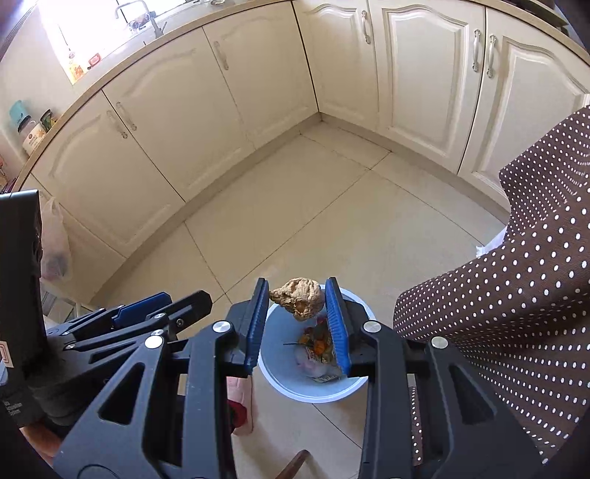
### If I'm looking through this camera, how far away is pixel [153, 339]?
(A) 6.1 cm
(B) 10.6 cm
A

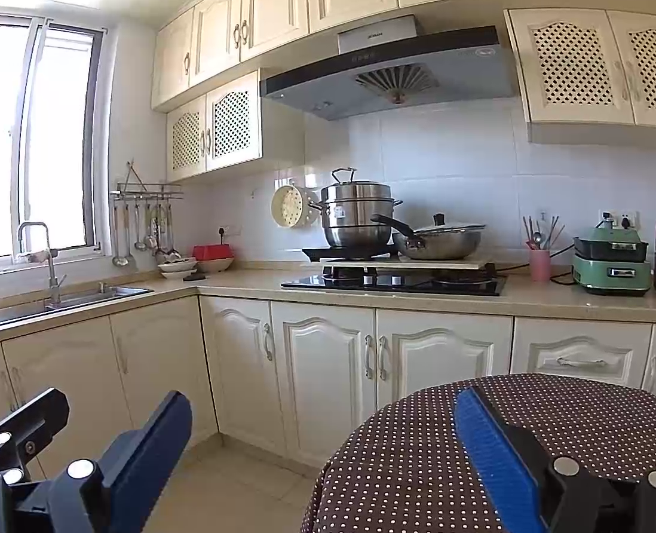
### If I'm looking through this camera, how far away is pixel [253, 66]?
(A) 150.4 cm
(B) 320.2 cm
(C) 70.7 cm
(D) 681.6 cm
A

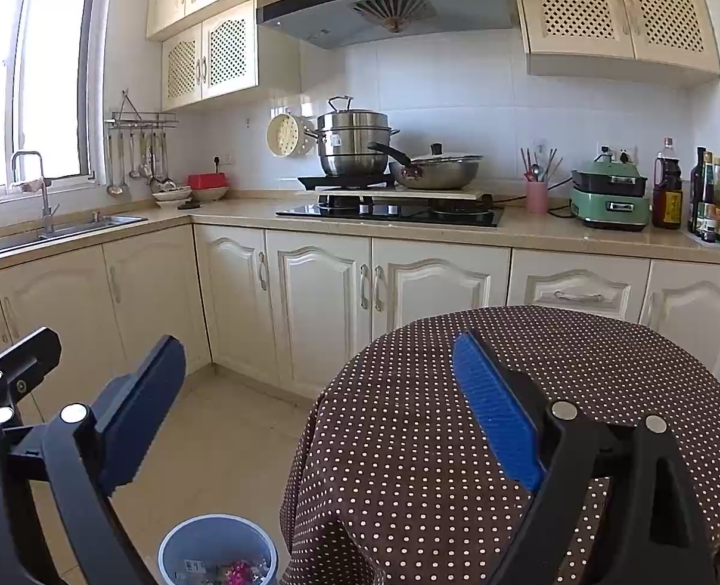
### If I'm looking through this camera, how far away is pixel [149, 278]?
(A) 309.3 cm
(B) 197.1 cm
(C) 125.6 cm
C

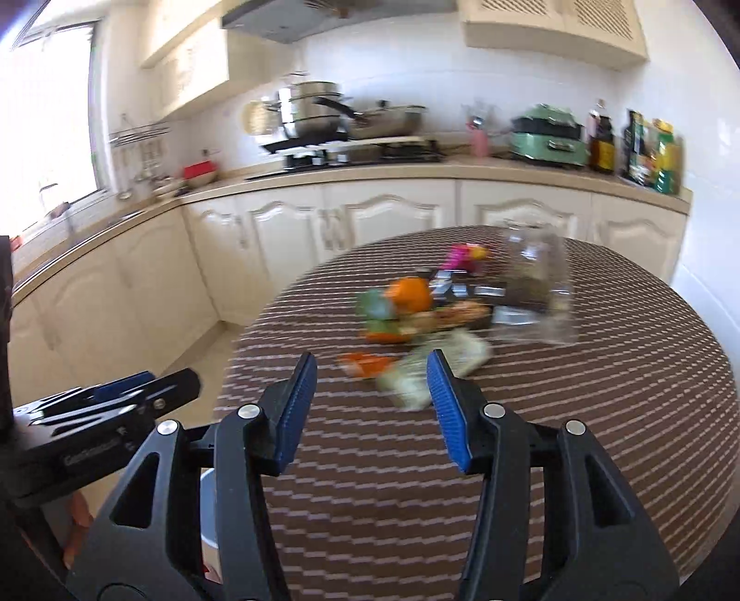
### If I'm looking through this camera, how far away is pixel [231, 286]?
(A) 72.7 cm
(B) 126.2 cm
B

